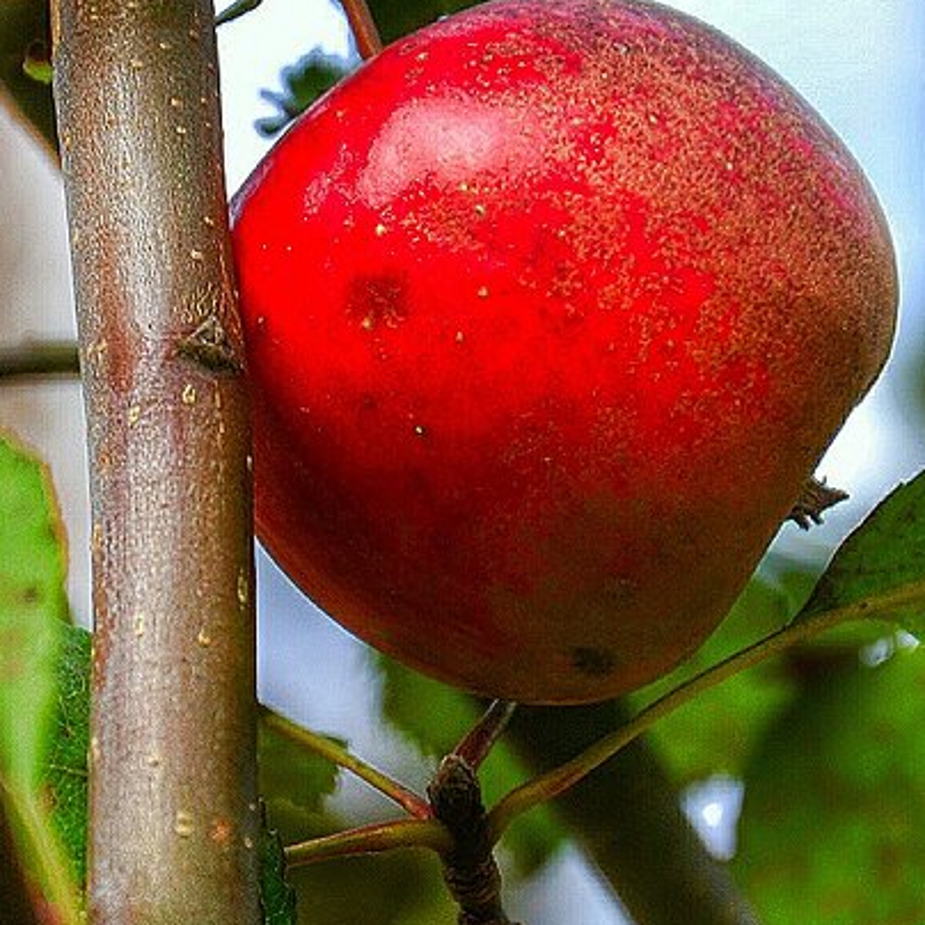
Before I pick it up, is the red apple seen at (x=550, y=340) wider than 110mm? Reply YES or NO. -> NO.
